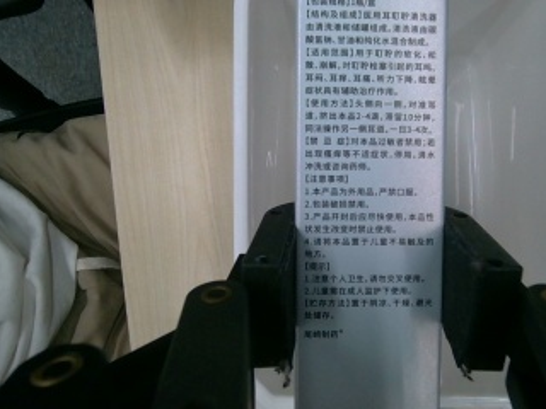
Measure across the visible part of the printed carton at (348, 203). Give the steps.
Real span ~ 3.7 cm
Endpoints: (295, 203), (442, 205)
Span in pixels = sqrt((442 - 295)**2 + (205 - 203)**2) = 147 px
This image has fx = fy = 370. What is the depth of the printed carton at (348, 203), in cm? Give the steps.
Depth = focal length * real span / span in pixels = 370 * 3.7 / 147 = 9.3 cm
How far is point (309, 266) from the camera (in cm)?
9.2
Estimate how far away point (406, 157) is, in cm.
9.3
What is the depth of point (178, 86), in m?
0.315
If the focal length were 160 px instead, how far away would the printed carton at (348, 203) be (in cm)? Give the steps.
Depth = focal length * real span / span in pixels = 160 * 3.7 / 147 = 4.0 cm
